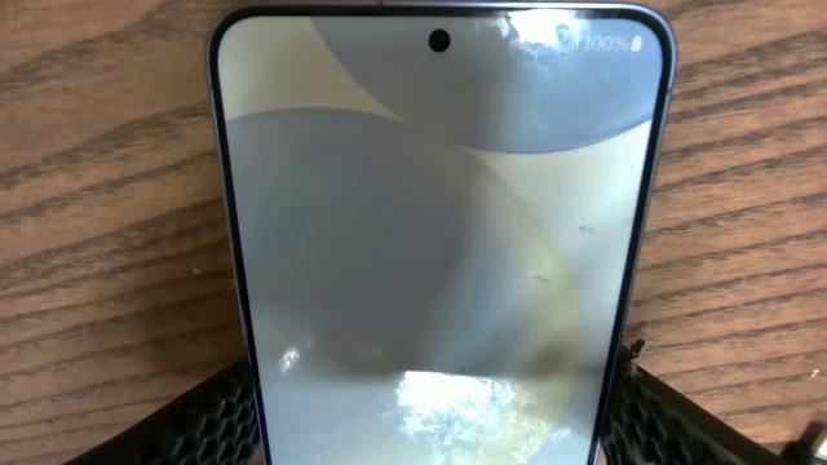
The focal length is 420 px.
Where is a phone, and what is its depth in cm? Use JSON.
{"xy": [439, 233], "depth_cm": 7.5}
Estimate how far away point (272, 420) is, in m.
0.090
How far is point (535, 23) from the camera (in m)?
0.063
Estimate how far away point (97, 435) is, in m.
0.102
